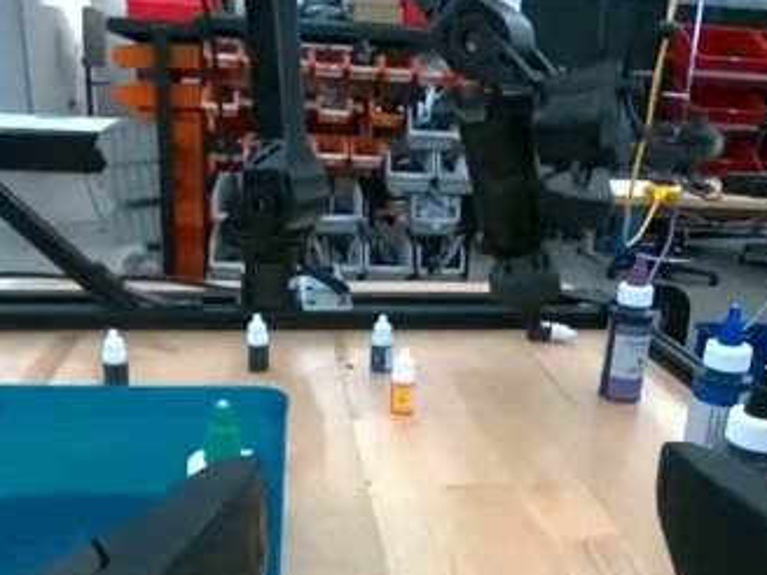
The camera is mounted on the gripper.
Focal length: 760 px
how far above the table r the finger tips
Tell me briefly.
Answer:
The tips are 0.191 m up.
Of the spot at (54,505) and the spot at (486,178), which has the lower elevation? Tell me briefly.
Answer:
It's the spot at (54,505).
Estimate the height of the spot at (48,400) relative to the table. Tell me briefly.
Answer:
It's 0.060 m up.
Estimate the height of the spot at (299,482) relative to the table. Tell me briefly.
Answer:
Its height is 0.000 m.
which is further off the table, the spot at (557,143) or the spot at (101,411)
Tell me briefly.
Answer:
It's the spot at (557,143).
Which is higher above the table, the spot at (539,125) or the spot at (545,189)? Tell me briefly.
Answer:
The spot at (539,125) is higher.
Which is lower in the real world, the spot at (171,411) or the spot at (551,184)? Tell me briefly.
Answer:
It's the spot at (171,411).
